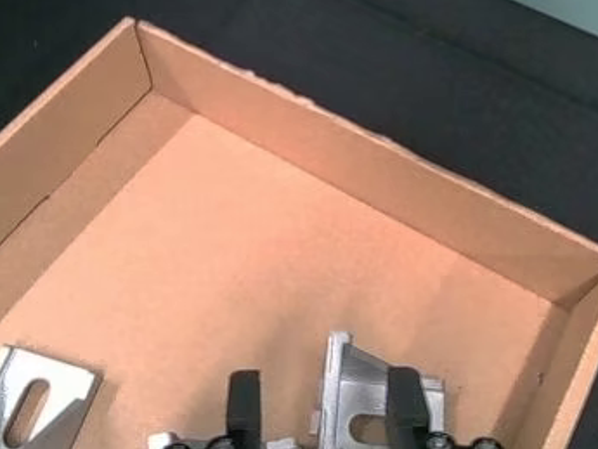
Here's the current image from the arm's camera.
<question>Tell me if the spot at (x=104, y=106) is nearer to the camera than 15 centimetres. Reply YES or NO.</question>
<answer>NO.</answer>
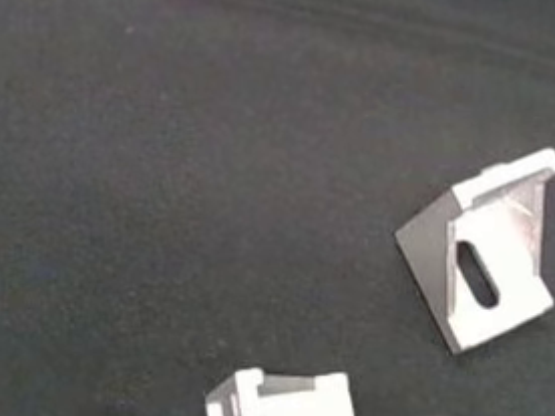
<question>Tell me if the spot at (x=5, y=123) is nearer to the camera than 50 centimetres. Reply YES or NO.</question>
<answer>YES.</answer>
